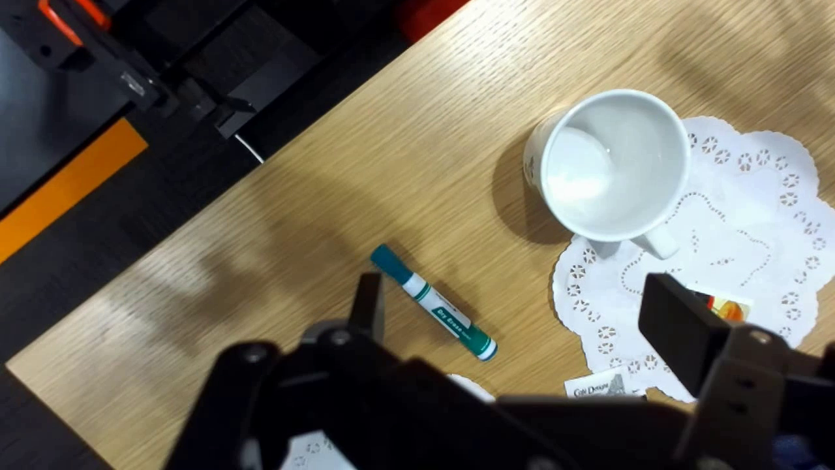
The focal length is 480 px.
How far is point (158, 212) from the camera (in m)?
1.10
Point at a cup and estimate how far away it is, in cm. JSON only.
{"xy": [607, 151], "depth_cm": 37.4}
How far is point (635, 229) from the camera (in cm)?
30.4
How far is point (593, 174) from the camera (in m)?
0.38
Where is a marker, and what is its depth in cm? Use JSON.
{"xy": [479, 343], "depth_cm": 39.4}
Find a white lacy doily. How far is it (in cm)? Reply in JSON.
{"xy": [749, 222], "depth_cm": 39.8}
